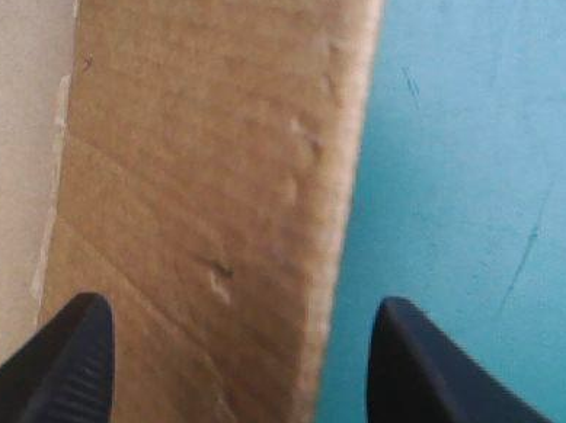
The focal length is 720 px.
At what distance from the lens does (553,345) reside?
0.699ft

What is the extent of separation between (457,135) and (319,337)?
0.118m

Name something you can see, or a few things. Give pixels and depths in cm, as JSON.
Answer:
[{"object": "cover", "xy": [220, 134], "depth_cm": 11.7}]

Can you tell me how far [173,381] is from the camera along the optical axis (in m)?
0.130

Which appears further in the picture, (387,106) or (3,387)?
(387,106)

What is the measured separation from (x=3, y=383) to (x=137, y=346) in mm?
57

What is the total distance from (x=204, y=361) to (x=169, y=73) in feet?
0.176

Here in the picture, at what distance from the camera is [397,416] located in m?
0.107

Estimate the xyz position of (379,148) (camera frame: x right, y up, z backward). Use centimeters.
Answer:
(2.7, 1.8, -20.2)

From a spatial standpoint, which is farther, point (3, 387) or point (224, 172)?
point (224, 172)

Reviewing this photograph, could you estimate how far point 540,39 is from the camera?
0.195 metres

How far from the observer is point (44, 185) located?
0.205 metres

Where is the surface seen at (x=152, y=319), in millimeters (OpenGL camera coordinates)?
(-25, -21, -139)

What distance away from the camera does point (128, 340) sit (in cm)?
14.9

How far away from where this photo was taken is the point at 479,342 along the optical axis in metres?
0.213

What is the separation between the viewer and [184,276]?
0.128 meters

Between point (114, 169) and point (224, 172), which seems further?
point (114, 169)

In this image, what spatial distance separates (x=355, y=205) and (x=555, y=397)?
7.9 centimetres
